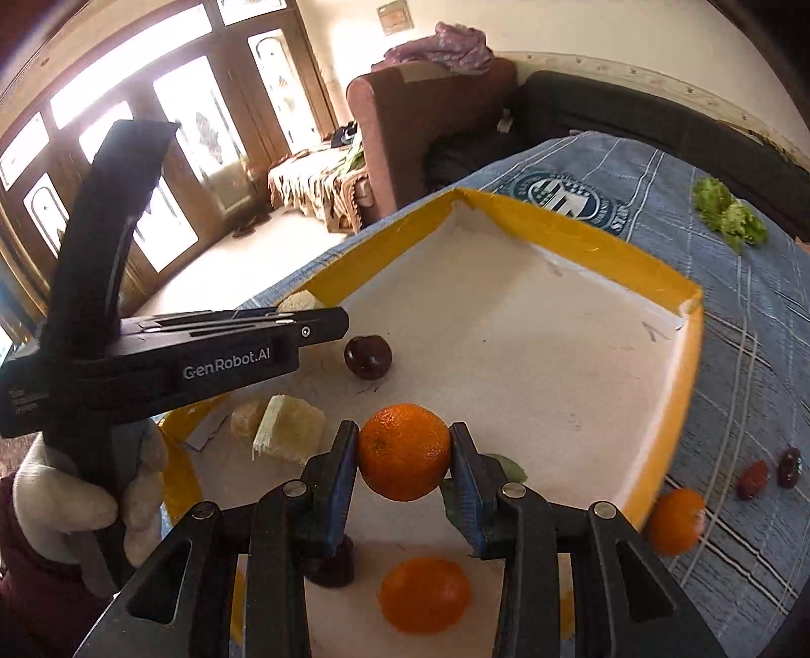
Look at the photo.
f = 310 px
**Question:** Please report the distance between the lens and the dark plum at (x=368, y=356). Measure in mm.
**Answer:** It's 177 mm away.

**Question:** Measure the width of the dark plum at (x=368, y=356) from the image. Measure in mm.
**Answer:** 28 mm or so.

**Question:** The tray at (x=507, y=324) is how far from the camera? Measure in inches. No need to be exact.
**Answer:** Roughly 8 in from the viewpoint.

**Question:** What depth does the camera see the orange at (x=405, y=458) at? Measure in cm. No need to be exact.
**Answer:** Roughly 10 cm.

